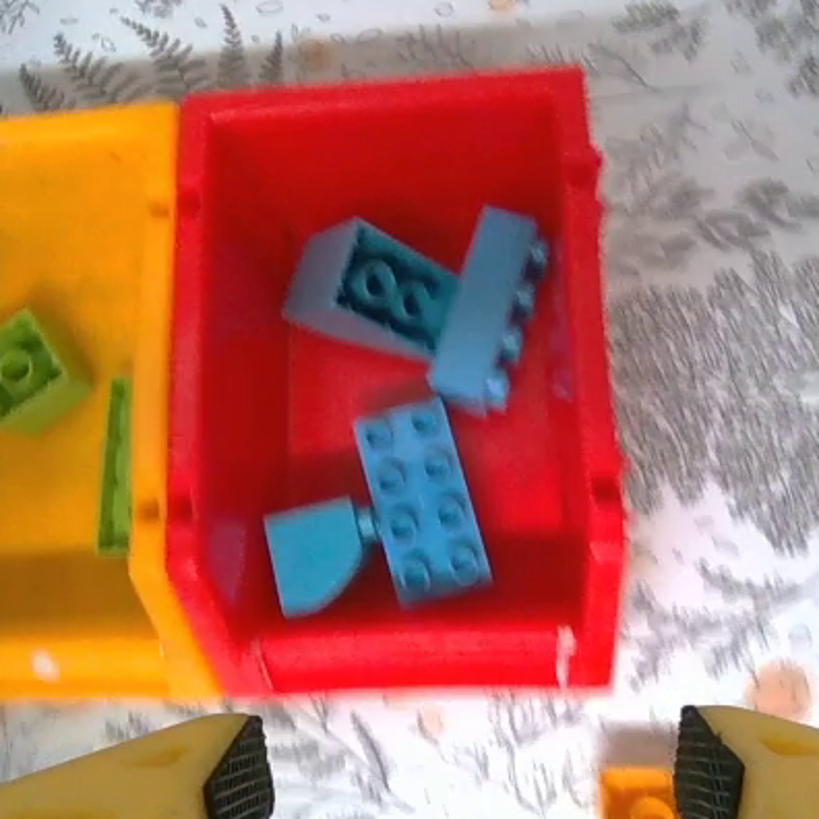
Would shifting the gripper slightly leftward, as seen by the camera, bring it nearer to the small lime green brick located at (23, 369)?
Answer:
yes
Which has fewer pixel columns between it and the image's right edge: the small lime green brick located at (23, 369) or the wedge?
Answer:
the wedge
